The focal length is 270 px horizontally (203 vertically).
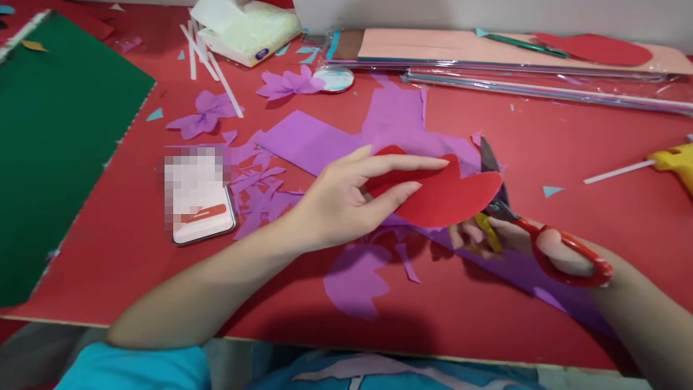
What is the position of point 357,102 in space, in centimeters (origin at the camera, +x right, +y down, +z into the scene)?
(1.6, -18.6, 39.3)

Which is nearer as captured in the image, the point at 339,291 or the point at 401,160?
the point at 401,160

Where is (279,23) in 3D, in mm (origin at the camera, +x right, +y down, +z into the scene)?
(-112, -368, 398)

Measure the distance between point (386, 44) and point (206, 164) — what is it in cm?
35.3

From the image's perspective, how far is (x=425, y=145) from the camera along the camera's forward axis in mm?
179

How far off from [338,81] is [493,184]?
34.8cm

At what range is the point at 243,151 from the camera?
0.39 metres

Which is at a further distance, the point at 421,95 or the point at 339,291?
the point at 421,95

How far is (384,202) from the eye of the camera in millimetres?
184

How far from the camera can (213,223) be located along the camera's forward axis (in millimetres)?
357

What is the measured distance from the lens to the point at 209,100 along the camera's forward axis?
42.0 centimetres

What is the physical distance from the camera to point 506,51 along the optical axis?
13.43 inches

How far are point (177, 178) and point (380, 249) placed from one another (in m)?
0.29

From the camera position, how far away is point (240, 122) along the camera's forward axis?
0.40 meters

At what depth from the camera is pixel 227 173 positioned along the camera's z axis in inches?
15.07

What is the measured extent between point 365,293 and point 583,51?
528 mm

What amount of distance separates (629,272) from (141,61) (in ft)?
2.46

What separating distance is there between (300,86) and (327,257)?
1.075ft

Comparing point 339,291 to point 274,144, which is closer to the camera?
point 339,291

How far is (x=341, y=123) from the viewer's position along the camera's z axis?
38.5 centimetres

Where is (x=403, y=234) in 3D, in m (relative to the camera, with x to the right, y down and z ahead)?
(0.067, 0.059, 0.334)
